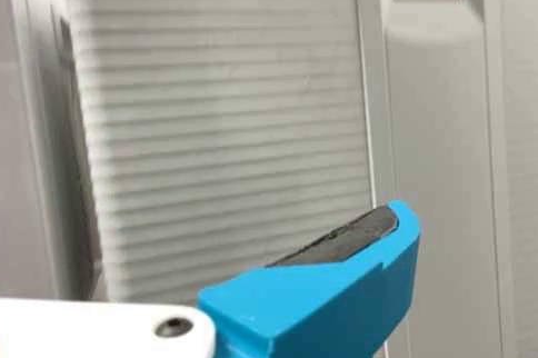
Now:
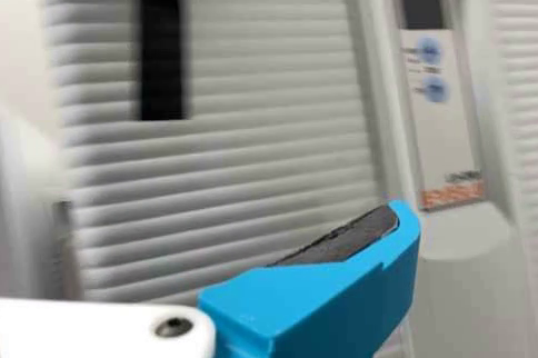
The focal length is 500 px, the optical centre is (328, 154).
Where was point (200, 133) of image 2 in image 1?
out of view
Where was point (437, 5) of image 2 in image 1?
out of view
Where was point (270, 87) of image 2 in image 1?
out of view
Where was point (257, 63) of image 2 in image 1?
out of view
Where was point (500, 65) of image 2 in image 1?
out of view
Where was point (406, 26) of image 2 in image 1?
out of view
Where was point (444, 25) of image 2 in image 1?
out of view
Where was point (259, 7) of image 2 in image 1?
out of view
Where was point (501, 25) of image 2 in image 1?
out of view
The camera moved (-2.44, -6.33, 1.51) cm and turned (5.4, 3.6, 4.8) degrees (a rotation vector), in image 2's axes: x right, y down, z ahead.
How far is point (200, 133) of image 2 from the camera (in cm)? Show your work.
In image 1: out of view, so can't triangulate
Estimated depth ≈ 15.1 cm
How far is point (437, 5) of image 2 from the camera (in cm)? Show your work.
In image 1: out of view, so can't triangulate
Estimated depth ≈ 18.6 cm
